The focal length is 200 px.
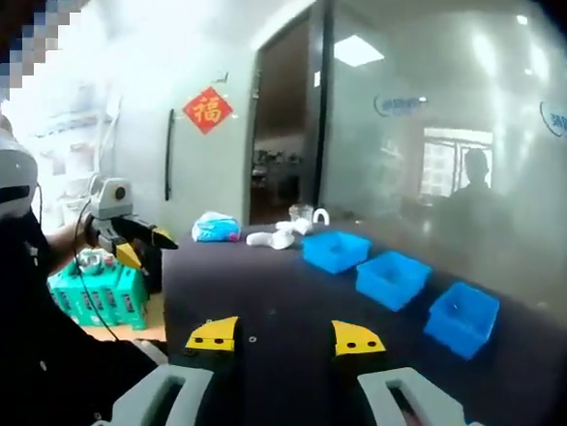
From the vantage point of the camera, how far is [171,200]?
1.589 m

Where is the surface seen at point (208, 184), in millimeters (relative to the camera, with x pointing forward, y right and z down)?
(1695, -651, -253)

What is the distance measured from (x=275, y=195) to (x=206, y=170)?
0.644 meters

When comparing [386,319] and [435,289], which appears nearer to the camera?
[386,319]

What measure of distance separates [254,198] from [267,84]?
1037 mm

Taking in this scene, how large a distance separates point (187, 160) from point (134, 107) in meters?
0.739

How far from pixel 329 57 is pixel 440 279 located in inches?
43.25

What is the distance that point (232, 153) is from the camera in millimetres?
1719

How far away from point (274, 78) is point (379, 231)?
4.655 ft

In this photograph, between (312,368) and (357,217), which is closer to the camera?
(312,368)

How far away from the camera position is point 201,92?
146.8cm

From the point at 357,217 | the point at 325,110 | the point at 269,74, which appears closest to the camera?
the point at 357,217

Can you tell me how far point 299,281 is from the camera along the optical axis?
1.344 feet

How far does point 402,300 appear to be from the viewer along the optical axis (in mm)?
298

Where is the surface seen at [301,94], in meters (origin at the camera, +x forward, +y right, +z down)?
(1.148, 0.107, -0.757)

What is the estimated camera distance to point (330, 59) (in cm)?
83.1

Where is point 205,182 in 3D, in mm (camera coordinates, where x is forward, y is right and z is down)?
(1682, -675, -270)

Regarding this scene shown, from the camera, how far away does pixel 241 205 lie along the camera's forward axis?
1.859m

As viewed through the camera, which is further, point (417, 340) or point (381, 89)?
point (381, 89)

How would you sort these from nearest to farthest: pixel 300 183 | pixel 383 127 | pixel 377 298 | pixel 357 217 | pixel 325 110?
1. pixel 377 298
2. pixel 383 127
3. pixel 357 217
4. pixel 325 110
5. pixel 300 183

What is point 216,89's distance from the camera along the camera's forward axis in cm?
151.3

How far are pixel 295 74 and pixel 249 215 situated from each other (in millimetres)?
1301

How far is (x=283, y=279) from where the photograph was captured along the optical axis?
1.356 ft
